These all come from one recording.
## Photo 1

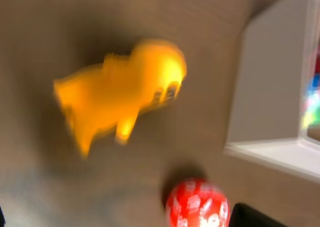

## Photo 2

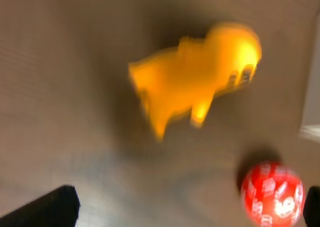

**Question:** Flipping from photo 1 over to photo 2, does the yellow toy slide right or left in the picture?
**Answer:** right

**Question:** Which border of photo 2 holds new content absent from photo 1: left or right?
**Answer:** left

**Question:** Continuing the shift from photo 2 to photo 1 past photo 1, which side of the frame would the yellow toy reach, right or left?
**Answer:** left

